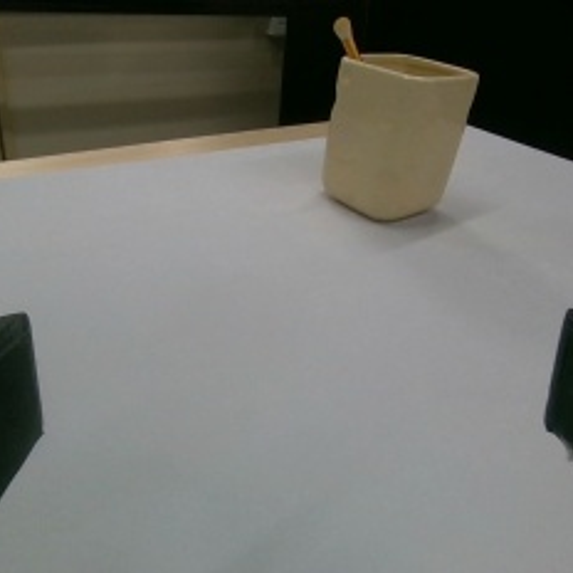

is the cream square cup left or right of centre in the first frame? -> right
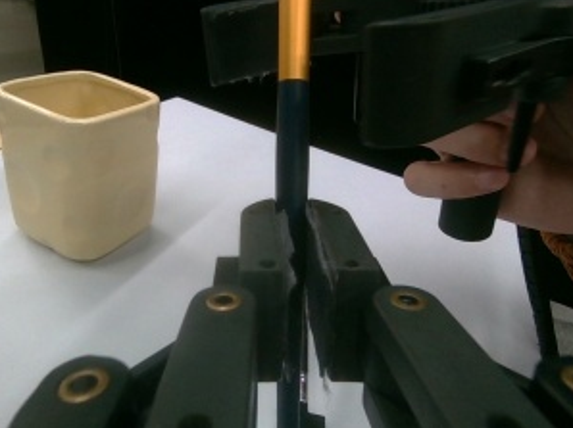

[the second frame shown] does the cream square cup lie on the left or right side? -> left
